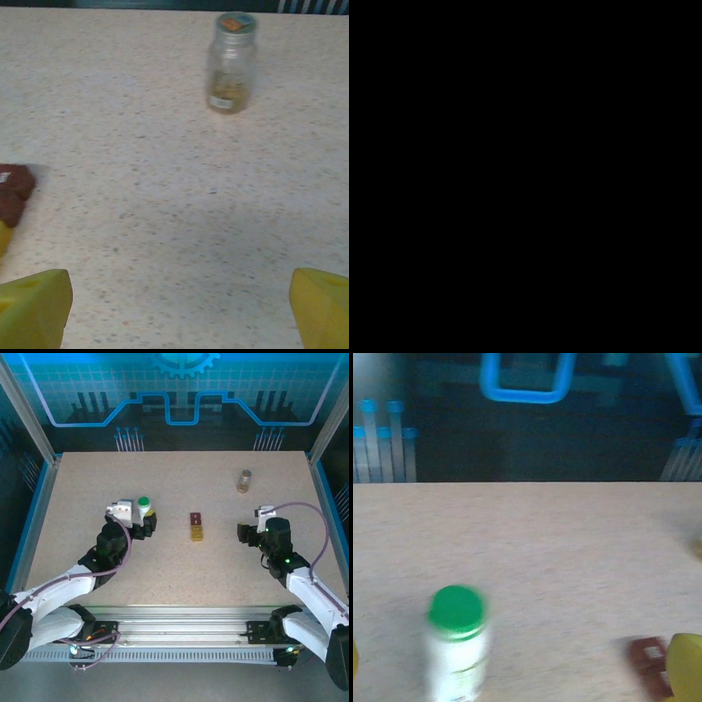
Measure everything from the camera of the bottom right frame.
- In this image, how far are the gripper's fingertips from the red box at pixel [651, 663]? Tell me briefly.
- About 10.5 in.
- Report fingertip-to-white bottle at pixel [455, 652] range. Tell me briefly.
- 5.6 in away.
